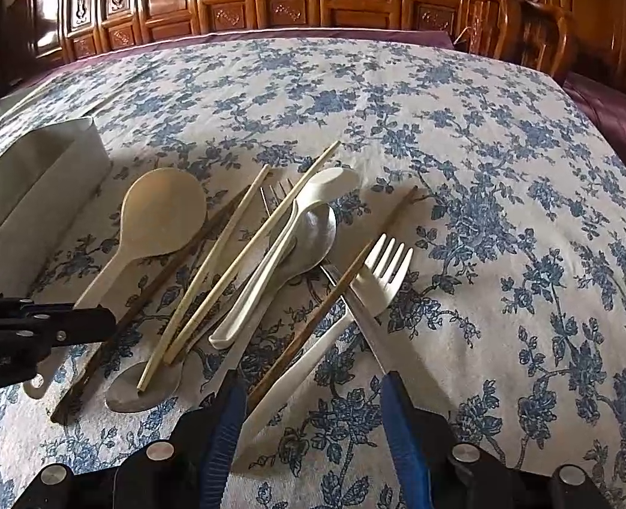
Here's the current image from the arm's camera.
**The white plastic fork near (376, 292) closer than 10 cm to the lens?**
Nope.

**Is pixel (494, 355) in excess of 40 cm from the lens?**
Nope.

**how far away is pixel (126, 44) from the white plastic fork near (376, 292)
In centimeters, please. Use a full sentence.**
Pixel (126, 44) lies at a distance from the white plastic fork near (376, 292) of about 154.5 cm.

